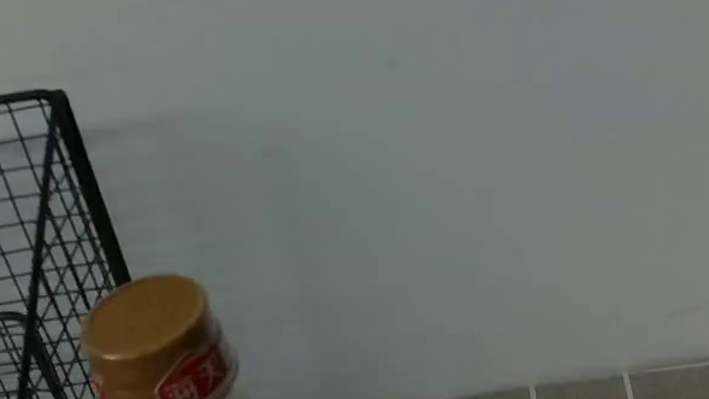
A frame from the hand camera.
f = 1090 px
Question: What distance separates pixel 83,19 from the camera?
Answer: 18.6 inches.

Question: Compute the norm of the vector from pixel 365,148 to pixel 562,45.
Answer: 3.9 inches.

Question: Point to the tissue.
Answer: Not in frame.

